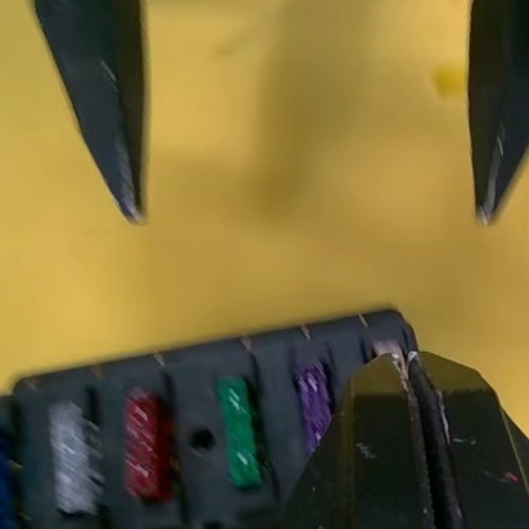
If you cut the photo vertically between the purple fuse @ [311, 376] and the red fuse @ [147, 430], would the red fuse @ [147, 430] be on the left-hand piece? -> Yes
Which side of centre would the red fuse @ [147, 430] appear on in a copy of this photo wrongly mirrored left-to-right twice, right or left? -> Left
